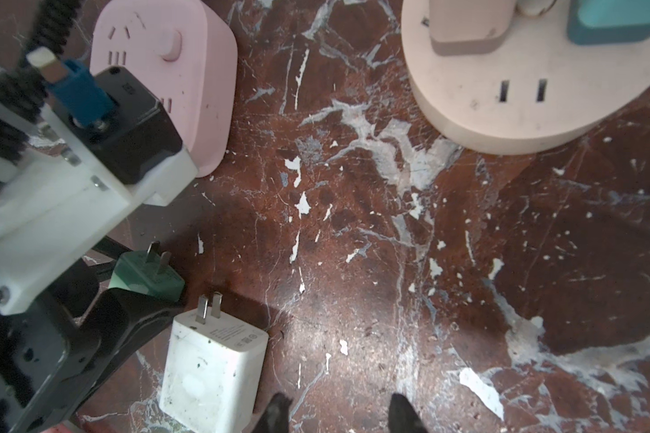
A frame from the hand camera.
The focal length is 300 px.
In the camera image, which side of the teal adapter at pixel (630, 5), right or left, is the one nearer the gripper? Answer: Left
Which side of the round beige socket is the inner side, facing the pink power strip, in the image, left or right? Answer: Left
If the pink adapter at pixel (469, 9) is tapped gently on its right side as the camera sees it, so it shifts a bit, are the white charger and the pink adapter at pixel (469, 9) closer together or further apart afterwards? Answer: Closer together
Starting at the pink power strip in the picture, which horizontal direction leads away from the pink adapter at pixel (469, 9), right or left? Answer: Left
If you read the photo like a line of English text, does the white charger come before or after the middle? Answer: Before
To separate the teal adapter at pixel (630, 5) from the gripper, is it good advice to move the teal adapter at pixel (630, 5) toward the camera image's right? Answer: Yes
